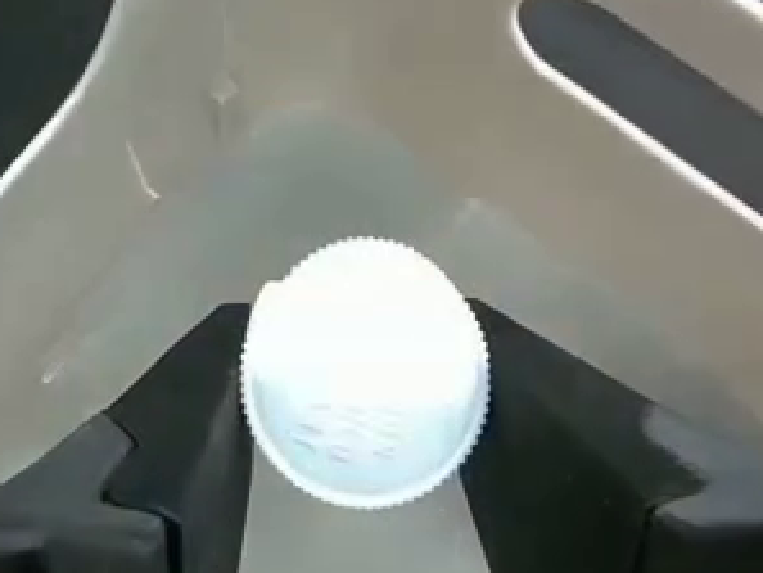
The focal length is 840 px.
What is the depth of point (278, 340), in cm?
9.2
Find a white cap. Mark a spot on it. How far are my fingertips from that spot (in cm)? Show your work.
Where the fingertips would meet: at (367, 346), depth: about 10.9 cm
White cap: at (368, 366), depth: about 9.1 cm
Forward = object depth - fingertip depth = 9.1 - 10.9 = -1.8 cm
Right of the fingertips: about -0.2 cm
Down from the fingertips: about -0.1 cm
Distance = sqrt(forward^2 + right^2 + down^2) = sqrt((-1.8)^2 + (-0.2)^2 + (-0.1)^2) = 1.8 cm
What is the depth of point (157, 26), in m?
0.11
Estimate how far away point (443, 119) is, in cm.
14.3
